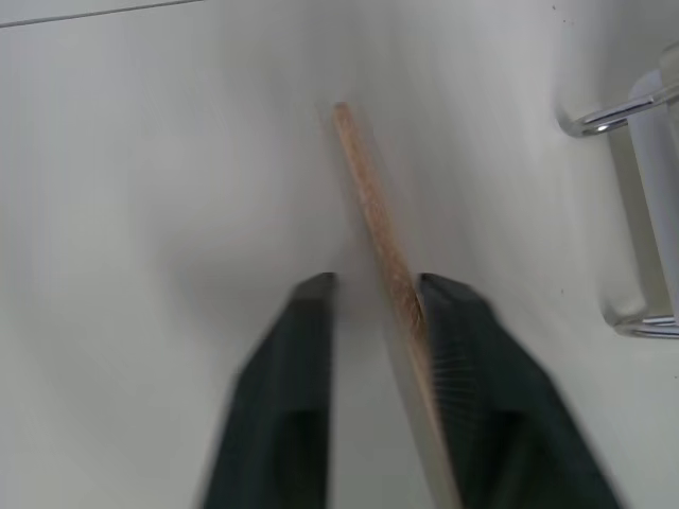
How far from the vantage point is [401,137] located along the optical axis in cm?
11.2

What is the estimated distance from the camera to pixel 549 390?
0.213 ft

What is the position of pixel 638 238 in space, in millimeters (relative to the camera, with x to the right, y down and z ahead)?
(84, -5, 117)

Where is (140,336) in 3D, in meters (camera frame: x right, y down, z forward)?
(-0.047, 0.019, 0.099)

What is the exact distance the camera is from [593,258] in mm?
116

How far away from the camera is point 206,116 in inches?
4.19

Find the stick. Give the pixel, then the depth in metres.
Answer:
(384, 242), 0.106 metres

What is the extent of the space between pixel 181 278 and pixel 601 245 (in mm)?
113

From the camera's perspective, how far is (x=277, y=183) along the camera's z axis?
4.17 inches

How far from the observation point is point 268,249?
104 millimetres

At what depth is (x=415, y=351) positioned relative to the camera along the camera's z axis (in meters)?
0.103

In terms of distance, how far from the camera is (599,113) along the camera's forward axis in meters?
0.109

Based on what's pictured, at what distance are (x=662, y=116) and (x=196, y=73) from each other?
11.2cm

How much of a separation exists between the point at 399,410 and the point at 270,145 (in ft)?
0.240

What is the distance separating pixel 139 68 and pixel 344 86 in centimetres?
5.3
